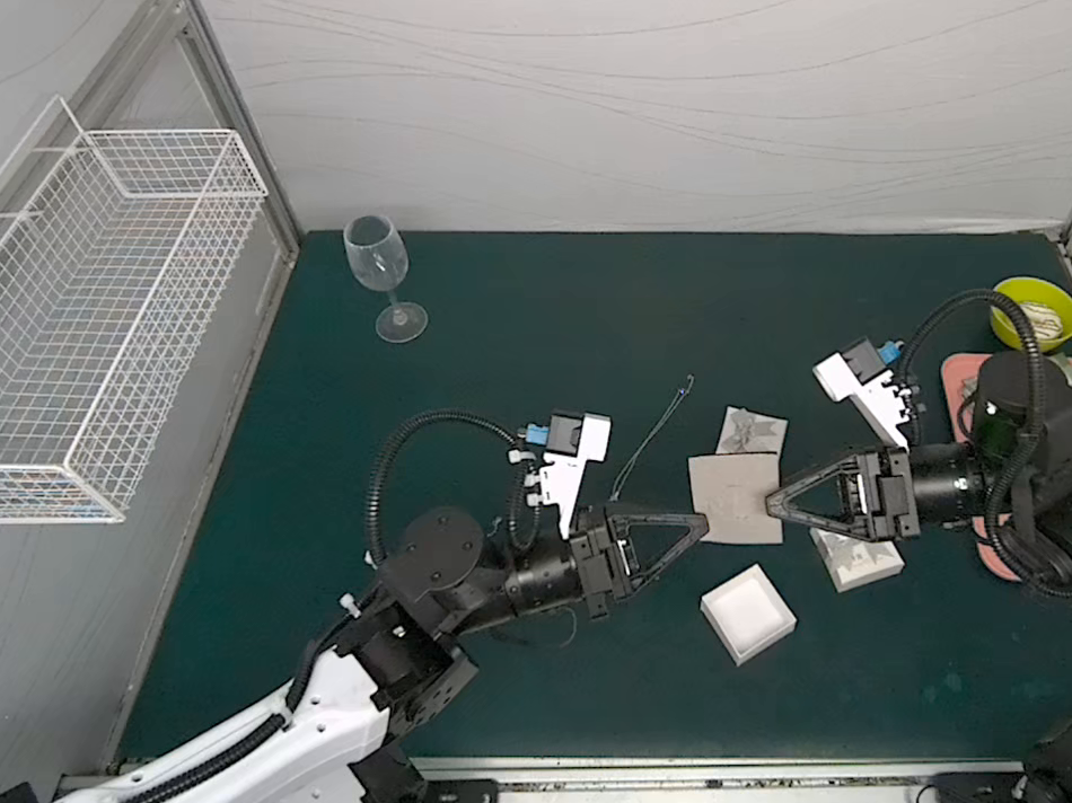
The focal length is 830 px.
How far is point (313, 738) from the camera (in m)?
0.519
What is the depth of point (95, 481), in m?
0.572
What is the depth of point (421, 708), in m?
0.574
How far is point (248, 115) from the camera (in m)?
1.086
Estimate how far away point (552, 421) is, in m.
0.620
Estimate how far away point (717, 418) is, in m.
1.006
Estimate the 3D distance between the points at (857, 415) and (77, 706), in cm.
78.9
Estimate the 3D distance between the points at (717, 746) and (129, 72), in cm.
89.4
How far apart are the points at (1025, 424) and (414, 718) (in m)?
0.460
